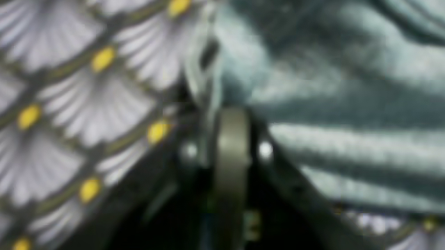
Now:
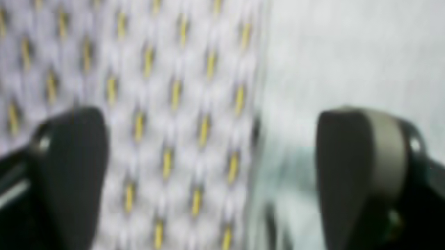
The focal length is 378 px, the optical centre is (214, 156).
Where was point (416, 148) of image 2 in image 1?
moved
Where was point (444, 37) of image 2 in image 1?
out of view
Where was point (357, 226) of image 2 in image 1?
on the gripper
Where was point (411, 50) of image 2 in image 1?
out of view
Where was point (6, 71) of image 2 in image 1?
out of view
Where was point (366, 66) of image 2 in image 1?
out of view
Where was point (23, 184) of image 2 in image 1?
on the gripper
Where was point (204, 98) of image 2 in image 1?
out of view
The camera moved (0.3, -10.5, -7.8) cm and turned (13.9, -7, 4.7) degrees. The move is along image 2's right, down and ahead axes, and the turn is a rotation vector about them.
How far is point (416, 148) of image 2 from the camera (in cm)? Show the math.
In image 1: it moved, so can't triangulate
Estimated depth ~ 7.8 cm
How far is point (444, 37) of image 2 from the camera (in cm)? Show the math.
In image 1: out of view, so can't triangulate
Estimated depth ~ 22.8 cm
